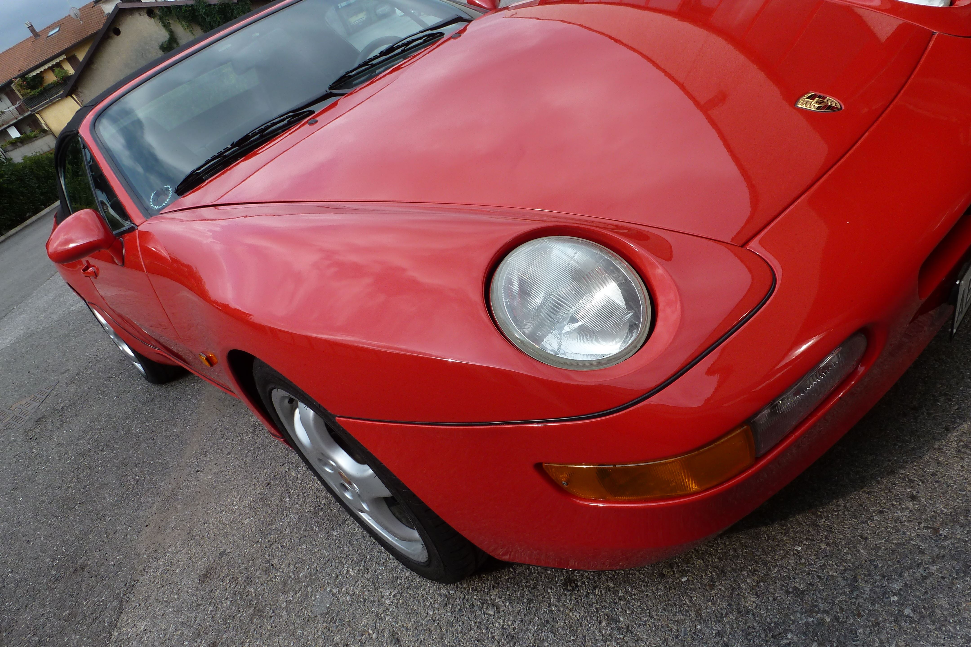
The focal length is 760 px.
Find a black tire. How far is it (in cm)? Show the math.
Position in the image: (419, 515)
Endpoints: (252, 368), (468, 575)
Apparent span = sqrt((468 - 252)**2 + (575 - 368)**2) = 299 px
Real span ~ 51.9 cm
Depth = focal length * real span / apparent span = 760 * 51.9 / 299 = 131.9 cm
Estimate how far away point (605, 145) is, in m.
1.230
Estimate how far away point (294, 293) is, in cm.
123.9
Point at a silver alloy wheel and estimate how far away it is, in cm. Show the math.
Position in the image: (348, 476)
Endpoints: (272, 391), (423, 562)
Apparent span = sqrt((423 - 272)**2 + (562 - 391)**2) = 228 px
Real span ~ 44.2 cm
Depth = focal length * real span / apparent span = 760 * 44.2 / 228 = 147.3 cm
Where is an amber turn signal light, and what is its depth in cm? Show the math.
Position in the image: (661, 471)
Endpoints: (562, 487), (754, 456)
Apparent span = sqrt((754 - 562)**2 + (487 - 456)**2) = 194 px
Real span ~ 26.4 cm
Depth = focal length * real span / apparent span = 760 * 26.4 / 194 = 103.4 cm
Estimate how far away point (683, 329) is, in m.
1.004
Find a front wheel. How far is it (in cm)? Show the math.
Position in the image: (366, 484)
Endpoints: (253, 373), (463, 577)
Apparent span = sqrt((463 - 253)**2 + (577 - 373)**2) = 293 px
Real span ~ 55.0 cm
Depth = focal length * real span / apparent span = 760 * 55.0 / 293 = 142.7 cm
